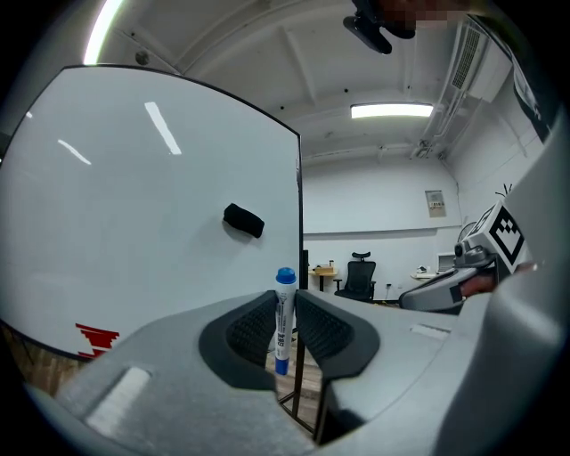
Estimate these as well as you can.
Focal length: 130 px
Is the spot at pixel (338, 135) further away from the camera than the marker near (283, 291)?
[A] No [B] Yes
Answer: B
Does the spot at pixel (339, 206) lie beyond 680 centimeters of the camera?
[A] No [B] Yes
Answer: A
